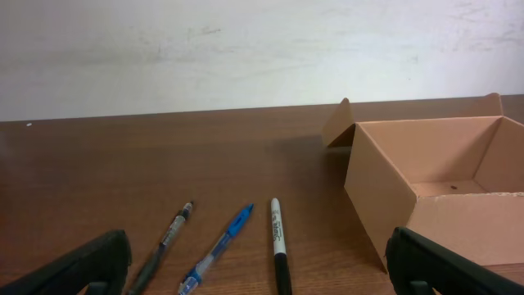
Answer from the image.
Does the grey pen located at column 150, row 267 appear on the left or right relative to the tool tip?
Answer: left
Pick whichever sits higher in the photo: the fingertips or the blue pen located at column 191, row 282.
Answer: the fingertips
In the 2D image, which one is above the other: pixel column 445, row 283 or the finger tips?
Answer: the finger tips
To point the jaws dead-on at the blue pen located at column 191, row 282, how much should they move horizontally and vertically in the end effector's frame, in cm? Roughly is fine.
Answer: left: 6 centimetres, then down: 15 centimetres
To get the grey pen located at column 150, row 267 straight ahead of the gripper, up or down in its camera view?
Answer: down
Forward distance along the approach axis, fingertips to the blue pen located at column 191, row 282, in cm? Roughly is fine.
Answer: 10 centimetres
